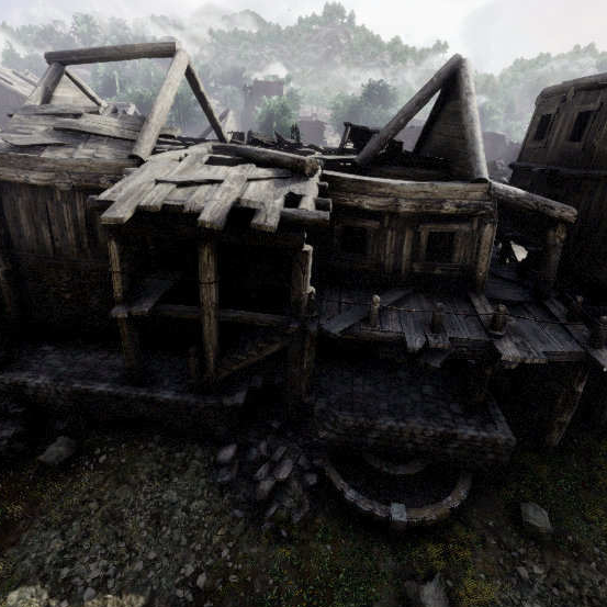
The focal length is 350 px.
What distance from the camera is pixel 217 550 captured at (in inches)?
308

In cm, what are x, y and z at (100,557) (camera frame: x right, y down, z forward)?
(-456, 570, 765)

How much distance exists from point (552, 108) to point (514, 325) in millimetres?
10411

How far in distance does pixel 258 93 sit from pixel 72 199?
4608cm

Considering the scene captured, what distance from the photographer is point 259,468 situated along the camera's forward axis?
8.94 meters

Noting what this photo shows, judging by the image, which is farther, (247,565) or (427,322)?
(427,322)

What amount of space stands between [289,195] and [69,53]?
35.9 ft

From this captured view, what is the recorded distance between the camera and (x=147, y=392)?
971 centimetres

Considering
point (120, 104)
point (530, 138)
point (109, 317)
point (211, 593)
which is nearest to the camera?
point (211, 593)

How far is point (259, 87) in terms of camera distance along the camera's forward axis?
48.5 metres

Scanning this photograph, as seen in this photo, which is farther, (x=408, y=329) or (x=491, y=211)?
(x=491, y=211)

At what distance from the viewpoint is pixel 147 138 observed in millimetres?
9973

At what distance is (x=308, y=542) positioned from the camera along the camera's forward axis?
26.2 ft

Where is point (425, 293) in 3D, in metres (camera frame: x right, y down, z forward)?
(3.61, -0.28, 10.47)

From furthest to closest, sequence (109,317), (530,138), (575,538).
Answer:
(530,138), (109,317), (575,538)

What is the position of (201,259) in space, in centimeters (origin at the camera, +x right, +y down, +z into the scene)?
(-241, -102, 830)

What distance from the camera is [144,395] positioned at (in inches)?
378

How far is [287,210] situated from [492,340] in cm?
575

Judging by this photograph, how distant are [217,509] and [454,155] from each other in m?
12.2

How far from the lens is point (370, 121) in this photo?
2295 inches

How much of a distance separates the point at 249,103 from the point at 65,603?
54.1m

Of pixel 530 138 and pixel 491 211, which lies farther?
pixel 530 138

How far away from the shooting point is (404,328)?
8.70 m
